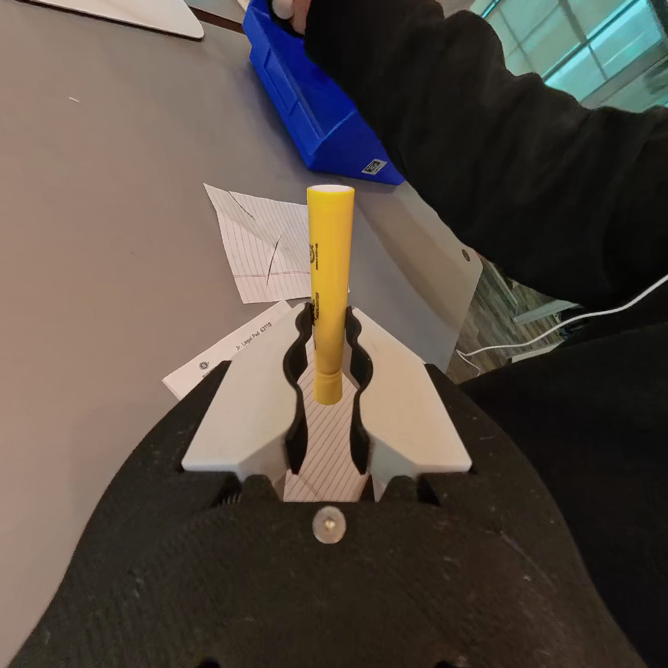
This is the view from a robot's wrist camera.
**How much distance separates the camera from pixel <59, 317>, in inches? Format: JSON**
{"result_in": 6.6}

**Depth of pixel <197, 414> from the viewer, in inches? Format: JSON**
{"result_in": 3.0}

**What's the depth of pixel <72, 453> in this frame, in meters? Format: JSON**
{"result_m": 0.151}

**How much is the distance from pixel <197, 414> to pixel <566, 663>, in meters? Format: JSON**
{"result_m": 0.081}

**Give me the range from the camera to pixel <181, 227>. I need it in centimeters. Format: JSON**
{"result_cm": 24.0}

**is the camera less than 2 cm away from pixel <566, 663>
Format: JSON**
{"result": false}

